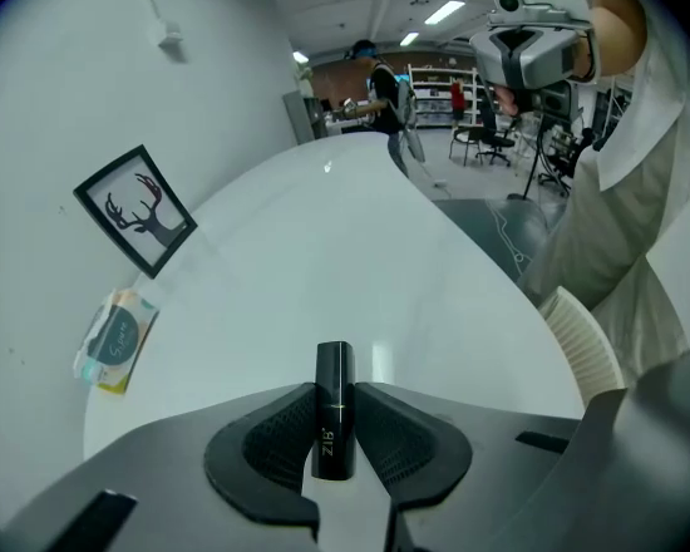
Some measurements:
### Compute the depth of the black lipstick at (334, 408) in camera coordinates. In cm, please. Roughly is fine.
9 cm.

### Please identify which of the surface at (376, 311) and the surface at (319, 241) is nearest the camera.
The surface at (376, 311).

### Is the separation between the surface at (385, 282) and the camera under 20 cm? (yes/no)
Yes.

